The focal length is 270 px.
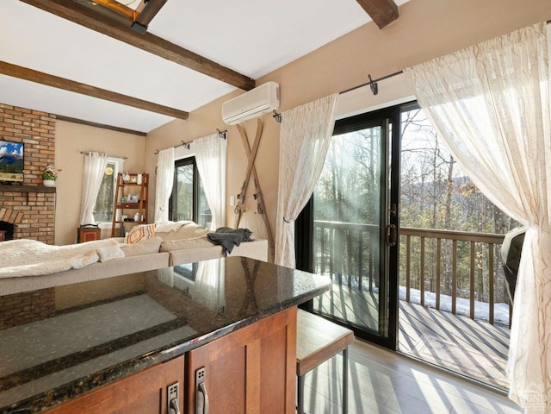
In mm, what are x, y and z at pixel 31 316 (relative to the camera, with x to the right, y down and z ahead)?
(-610, 275, 682)

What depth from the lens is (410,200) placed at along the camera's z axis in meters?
3.28

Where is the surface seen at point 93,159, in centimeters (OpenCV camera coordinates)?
(-346, -91, 517)

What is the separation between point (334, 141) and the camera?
9.00ft

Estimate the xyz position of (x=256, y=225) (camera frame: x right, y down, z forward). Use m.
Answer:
(-0.23, 0.23, 3.37)

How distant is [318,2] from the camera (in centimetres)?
210

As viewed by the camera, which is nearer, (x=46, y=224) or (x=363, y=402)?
(x=363, y=402)

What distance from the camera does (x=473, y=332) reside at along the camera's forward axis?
2.66 meters

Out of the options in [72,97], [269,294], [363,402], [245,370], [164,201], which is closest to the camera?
[245,370]

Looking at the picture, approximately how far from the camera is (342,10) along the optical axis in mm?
2197

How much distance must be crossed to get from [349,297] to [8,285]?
2.49 metres

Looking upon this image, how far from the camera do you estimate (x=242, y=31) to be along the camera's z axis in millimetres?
2457

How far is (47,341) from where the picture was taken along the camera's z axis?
22.3 inches

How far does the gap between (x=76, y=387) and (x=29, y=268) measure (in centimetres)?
147

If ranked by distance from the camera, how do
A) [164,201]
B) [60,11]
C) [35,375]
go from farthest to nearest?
[164,201]
[60,11]
[35,375]

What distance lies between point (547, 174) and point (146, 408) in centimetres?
207

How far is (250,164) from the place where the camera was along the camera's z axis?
11.2ft

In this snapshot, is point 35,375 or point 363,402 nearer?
point 35,375

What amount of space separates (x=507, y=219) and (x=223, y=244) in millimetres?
2798

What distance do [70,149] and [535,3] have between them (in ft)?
20.5

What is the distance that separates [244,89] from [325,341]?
305cm

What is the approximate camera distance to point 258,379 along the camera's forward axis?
0.77 m

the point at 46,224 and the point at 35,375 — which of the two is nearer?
the point at 35,375
